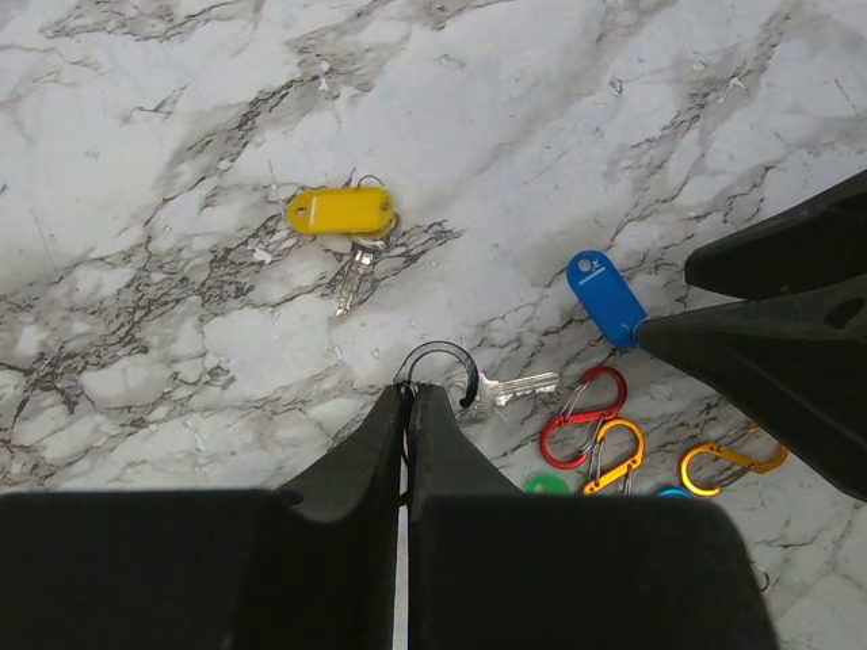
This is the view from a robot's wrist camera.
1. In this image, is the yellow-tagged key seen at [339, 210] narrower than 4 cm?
yes
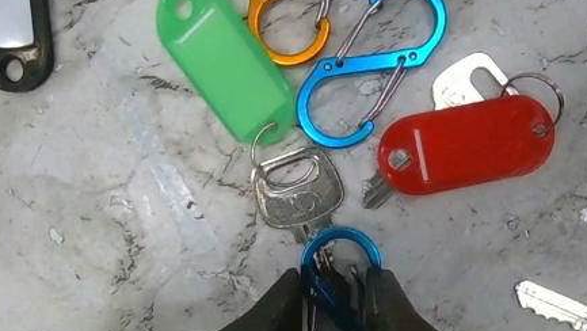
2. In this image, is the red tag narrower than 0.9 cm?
no
